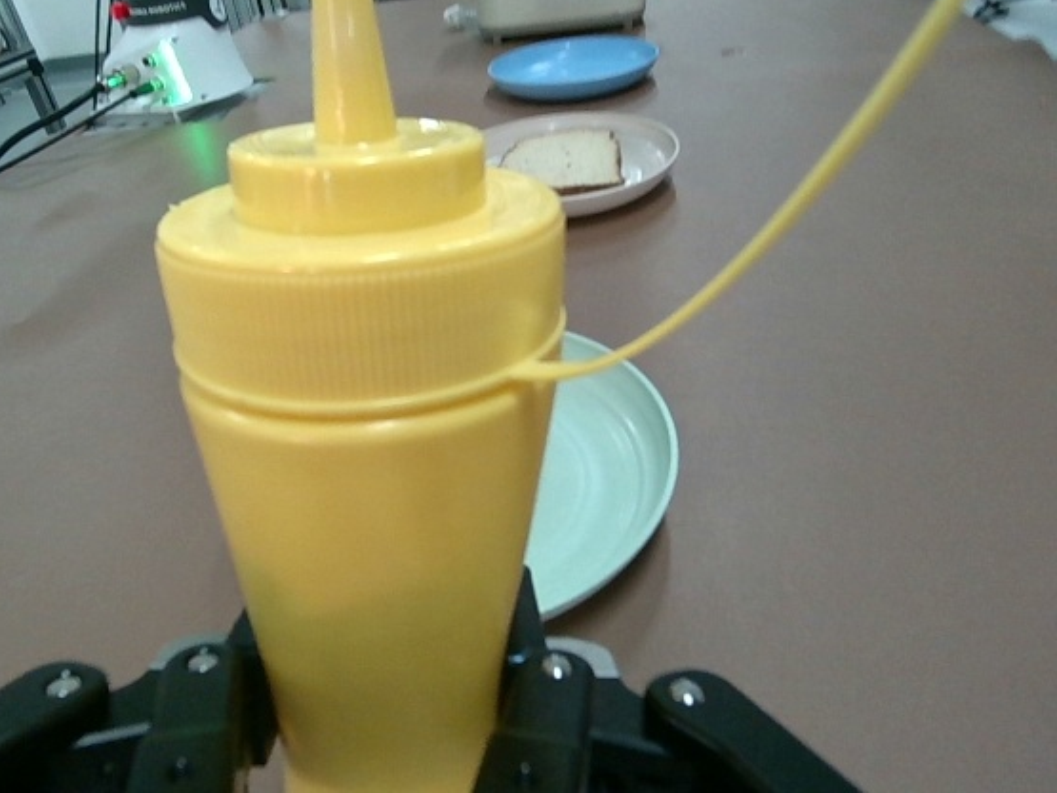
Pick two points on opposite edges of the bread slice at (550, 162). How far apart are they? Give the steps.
Actual span ≈ 10.2 cm
Edges: (501, 162), (619, 162)
Apparent span = 619 − 501 = 118 px
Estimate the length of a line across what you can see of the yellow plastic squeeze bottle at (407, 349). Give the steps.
Actual span ≈ 5.5 cm
Edges: (176, 349), (557, 349)
Apparent span = 557 − 176 = 381 px
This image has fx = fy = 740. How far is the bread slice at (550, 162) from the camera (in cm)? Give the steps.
Distance from the camera = focal length × actual span / apparent span = 740 × 10.2 / 118 = 64.0 cm
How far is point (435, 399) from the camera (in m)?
0.099
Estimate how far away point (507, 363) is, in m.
0.104
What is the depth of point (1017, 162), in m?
0.541
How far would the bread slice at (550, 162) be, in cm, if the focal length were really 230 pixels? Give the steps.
Distance from the camera = focal length × actual span / apparent span = 230 × 10.2 / 118 = 19.9 cm
